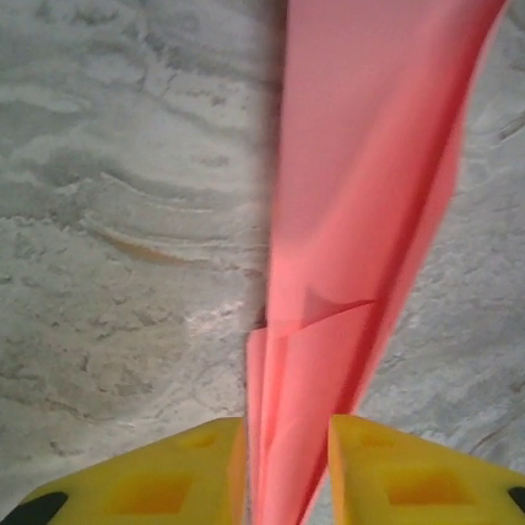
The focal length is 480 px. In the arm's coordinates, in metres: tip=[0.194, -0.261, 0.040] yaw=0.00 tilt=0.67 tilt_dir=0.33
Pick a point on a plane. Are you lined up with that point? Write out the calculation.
Plane: at (369, 211)
Where the gripper would land if lowered vertically: (214, 385)
Error right in the picture ≈ 0.050 m
Error up in the picture ≈ 0.037 m
Picture right, in the arm's axes = (cos(yaw), sin(yaw)) = (cos(0.00), sin(0.00)) = (1.000, 0.000)
Picture up, in the arm's axes = (-sin(yaw), cos(yaw)) = (0.000, 1.000)
Move = error right · picture right + error up · picture up = 0.050 · (1.000, 0.000) + 0.037 · (0.000, 1.000) = (0.050, 0.037) m
Goal = tip + move = (0.194, -0.261) + (0.050, 0.037) = (0.244, -0.224) m
Length of the move = √(0.050² + 0.037²) = 0.062 m
Lined up (within 0.02 m)? 0.062 ≥ 0.02, so no
